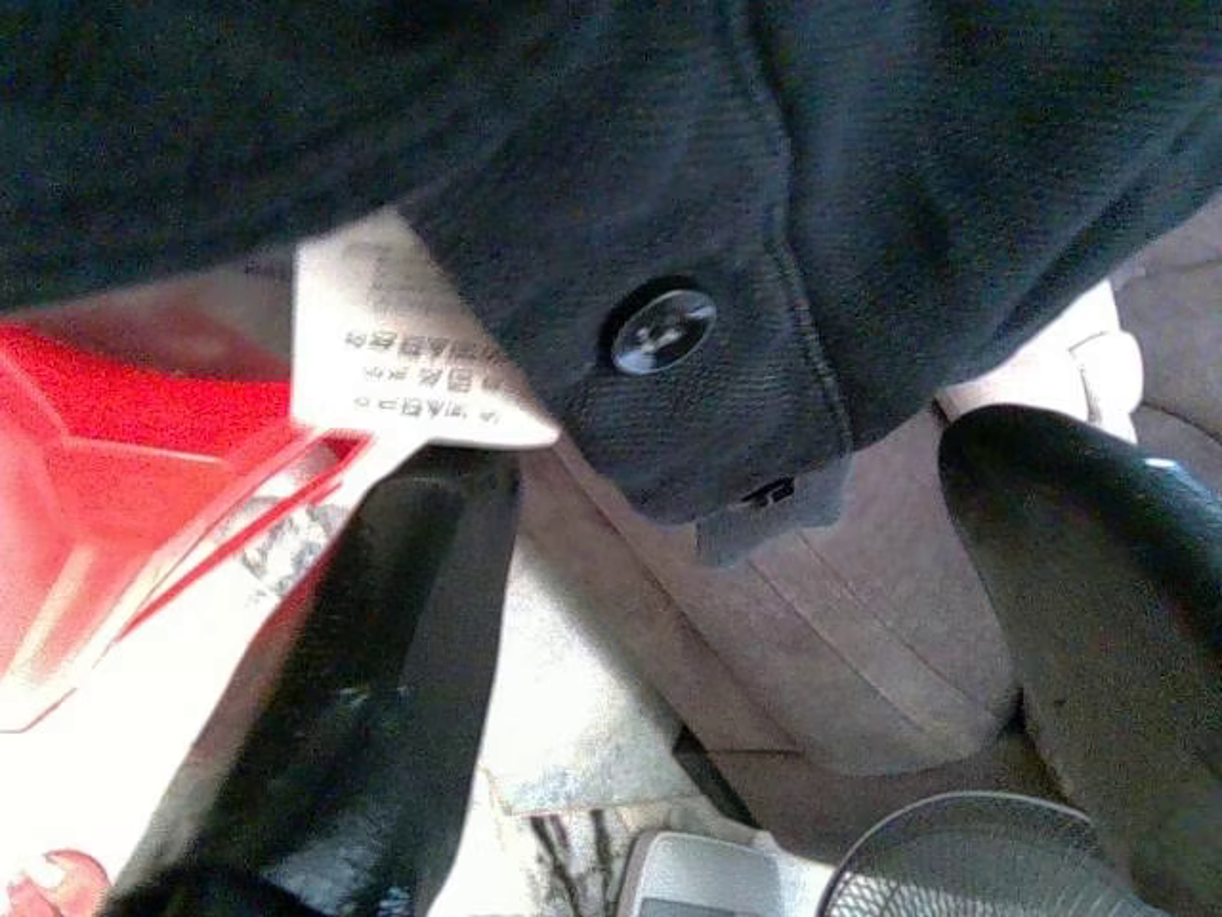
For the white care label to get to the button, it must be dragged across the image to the right.
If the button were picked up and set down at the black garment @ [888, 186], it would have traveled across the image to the right.
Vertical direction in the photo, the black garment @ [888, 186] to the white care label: down.
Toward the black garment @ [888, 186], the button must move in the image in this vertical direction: up.
